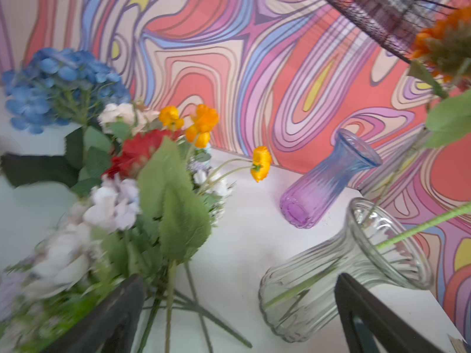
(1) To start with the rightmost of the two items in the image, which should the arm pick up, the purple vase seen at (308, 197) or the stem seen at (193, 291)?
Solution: The purple vase
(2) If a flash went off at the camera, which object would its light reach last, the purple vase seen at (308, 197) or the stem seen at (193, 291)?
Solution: The purple vase
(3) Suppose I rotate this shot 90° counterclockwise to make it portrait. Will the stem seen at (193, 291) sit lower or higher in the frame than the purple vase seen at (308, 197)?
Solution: Lower
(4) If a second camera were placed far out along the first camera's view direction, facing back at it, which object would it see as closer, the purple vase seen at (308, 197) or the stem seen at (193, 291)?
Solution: The purple vase
